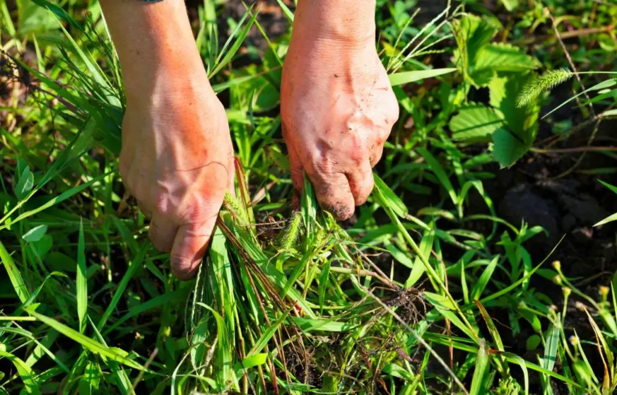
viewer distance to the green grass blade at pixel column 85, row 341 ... 678 mm
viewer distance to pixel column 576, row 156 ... 947 mm
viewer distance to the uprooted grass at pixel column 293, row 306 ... 720 mm
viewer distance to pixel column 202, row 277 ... 762 mm
